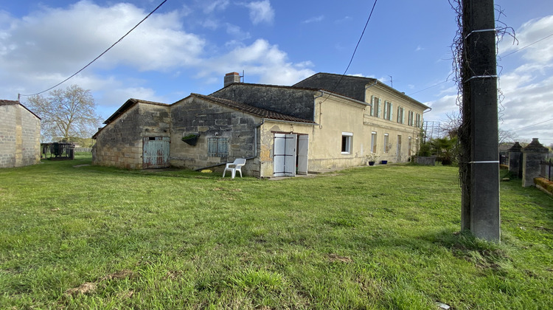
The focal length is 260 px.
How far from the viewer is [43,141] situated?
28.8 metres

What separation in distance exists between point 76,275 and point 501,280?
3837mm

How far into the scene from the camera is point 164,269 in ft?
8.25

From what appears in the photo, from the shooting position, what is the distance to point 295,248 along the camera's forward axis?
10.2ft

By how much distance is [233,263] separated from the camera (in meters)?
2.65

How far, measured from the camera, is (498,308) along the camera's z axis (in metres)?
2.01

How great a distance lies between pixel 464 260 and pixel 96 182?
371 inches

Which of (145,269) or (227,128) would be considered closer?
(145,269)

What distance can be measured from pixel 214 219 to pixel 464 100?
3.99 meters

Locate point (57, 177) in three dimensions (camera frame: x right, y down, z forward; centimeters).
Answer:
(-787, 81, 944)

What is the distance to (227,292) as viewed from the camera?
214 cm

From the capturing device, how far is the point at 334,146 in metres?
14.3

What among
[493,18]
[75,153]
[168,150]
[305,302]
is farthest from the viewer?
[75,153]

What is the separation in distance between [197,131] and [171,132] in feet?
7.55

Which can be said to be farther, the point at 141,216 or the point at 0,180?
the point at 0,180

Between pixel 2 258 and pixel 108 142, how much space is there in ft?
45.4

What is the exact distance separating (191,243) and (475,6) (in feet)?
14.8

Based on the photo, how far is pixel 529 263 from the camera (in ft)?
9.08

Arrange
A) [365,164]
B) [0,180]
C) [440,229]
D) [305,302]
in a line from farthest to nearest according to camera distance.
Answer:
1. [365,164]
2. [0,180]
3. [440,229]
4. [305,302]

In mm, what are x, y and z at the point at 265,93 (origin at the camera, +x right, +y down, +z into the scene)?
(-604, -3251, 13883)

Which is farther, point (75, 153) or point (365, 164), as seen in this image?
point (75, 153)

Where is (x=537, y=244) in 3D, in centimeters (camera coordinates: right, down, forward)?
(331, 114, 334)

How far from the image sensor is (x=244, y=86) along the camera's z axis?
14781mm
